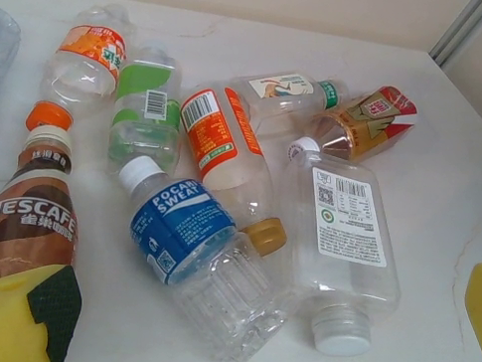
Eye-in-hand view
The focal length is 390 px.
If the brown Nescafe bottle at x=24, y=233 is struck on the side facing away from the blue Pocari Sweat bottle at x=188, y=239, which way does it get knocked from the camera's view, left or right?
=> right
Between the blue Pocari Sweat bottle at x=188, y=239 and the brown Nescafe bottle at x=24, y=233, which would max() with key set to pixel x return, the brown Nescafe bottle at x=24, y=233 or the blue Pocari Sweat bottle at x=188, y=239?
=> the blue Pocari Sweat bottle
